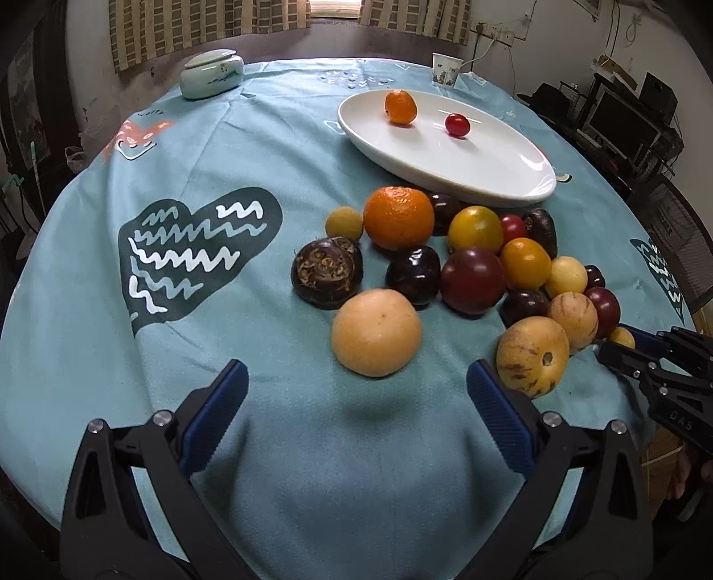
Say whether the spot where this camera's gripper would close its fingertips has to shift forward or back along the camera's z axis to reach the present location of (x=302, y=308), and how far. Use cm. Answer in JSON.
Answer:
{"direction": "forward", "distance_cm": 2.2}

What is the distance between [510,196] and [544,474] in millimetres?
198

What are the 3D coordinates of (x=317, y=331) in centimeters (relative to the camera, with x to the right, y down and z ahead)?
(-2.1, 2.6, 14.6)

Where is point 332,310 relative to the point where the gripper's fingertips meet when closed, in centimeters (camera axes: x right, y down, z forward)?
(-1.3, -2.0, 2.4)

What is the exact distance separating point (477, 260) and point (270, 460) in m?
0.149

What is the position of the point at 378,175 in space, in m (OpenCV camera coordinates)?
(0.020, -0.098, 0.235)

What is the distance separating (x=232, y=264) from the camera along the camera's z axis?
16.6cm

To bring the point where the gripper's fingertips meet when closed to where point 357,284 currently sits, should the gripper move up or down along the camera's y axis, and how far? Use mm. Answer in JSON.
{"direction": "up", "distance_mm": 34}

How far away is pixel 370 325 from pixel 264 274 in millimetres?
80

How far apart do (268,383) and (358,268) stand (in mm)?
79

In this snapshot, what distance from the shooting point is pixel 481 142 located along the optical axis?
30.3cm

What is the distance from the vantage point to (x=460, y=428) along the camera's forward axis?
0.118 metres

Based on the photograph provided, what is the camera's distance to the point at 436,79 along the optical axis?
0.479m

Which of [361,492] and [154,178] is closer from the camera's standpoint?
[361,492]

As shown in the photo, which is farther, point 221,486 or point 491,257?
point 491,257

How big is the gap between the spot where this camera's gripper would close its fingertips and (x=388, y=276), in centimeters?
5.0

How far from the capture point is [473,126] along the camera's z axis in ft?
1.054

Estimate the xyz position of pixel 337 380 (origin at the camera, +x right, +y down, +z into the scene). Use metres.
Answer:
(-0.009, 0.049, 0.131)

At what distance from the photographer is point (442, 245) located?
19.0cm

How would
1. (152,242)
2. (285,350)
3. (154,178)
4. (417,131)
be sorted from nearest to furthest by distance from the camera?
(285,350) < (152,242) < (154,178) < (417,131)

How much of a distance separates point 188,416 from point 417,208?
15.7 centimetres

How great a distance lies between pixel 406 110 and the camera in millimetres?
274

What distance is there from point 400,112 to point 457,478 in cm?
34.4

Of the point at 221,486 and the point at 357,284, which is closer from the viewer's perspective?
the point at 221,486

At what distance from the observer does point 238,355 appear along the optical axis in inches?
5.24

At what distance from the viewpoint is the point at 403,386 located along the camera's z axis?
5.18 inches

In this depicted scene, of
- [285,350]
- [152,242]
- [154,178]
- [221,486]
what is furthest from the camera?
[154,178]
